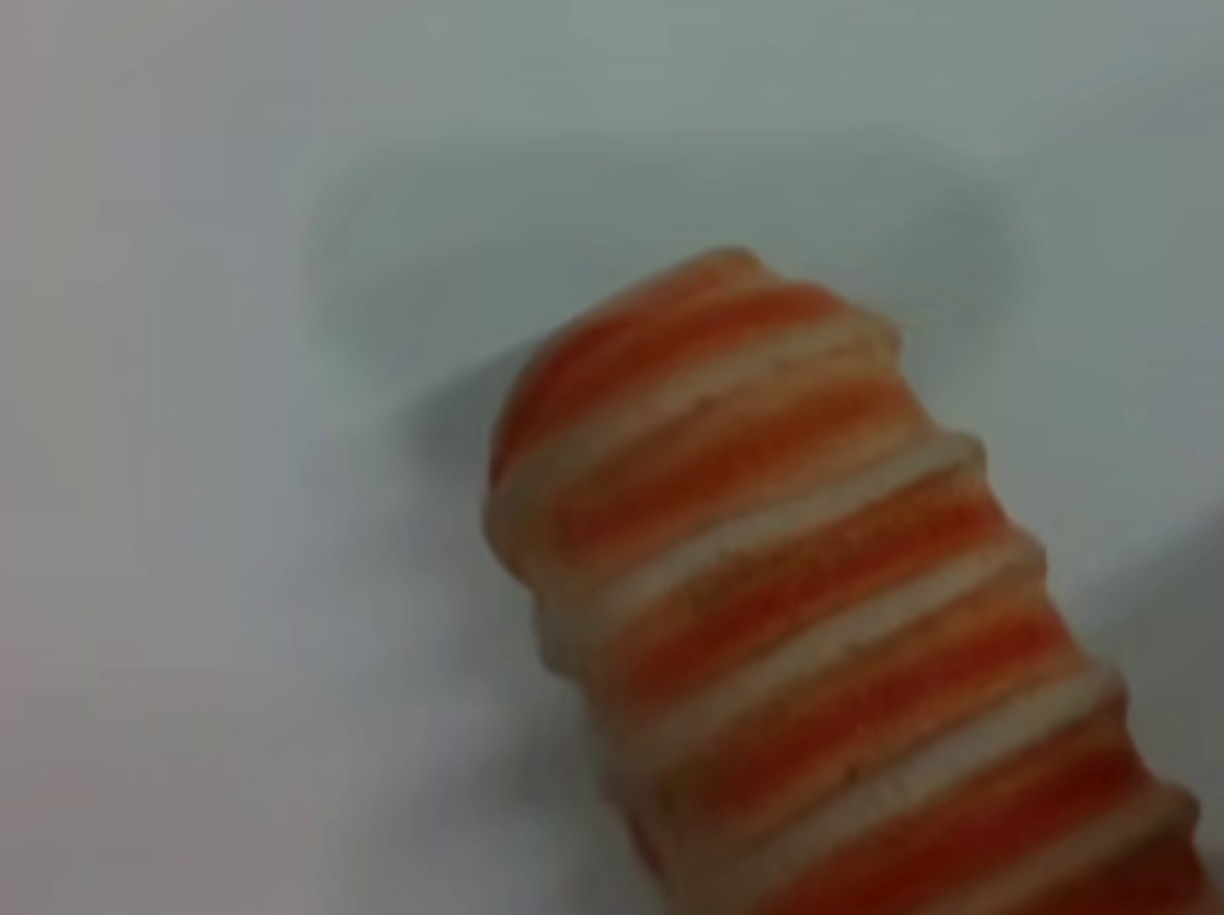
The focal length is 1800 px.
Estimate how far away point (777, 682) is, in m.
0.21
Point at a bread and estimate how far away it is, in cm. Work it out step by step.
Location: (860, 682)
Endpoints: (630, 823), (1045, 575)
Apparent size = sqrt((1045 - 630)^2 + (823 - 575)^2) = 483 px
Actual size ≈ 6.1 cm
Depth = focal length * actual size / apparent size = 1800 * 6.1 / 483 = 22.7 cm
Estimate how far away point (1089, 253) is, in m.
0.28
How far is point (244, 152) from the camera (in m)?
0.29
